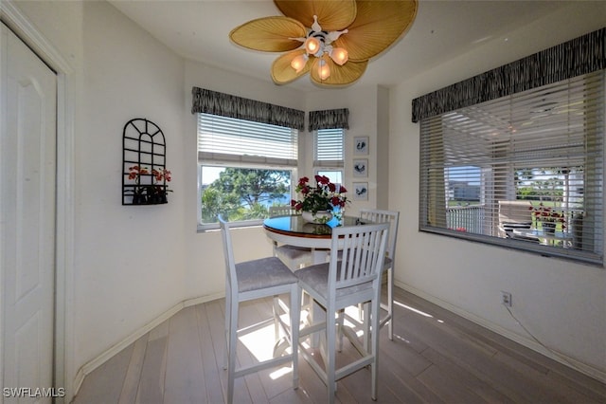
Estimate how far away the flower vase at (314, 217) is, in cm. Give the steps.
Opposite edges: (302, 217), (332, 216)
Actual span: about 25.3 cm
Apparent span = sqrt((332 - 302)^2 + (217 - 216)^2) = 30 px
Focal length: about 230 px
Depth = focal length * actual span / apparent span = 230 * 25.3 / 30 = 194.0 cm
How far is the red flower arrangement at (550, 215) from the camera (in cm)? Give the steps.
Opposite edges: (530, 209), (565, 219)
Actual span: about 28.5 cm
Apparent span = sqrt((565 - 530)^2 + (219 - 209)^2) = 36 px
Depth = focal length * actual span / apparent span = 230 * 28.5 / 36 = 182.1 cm
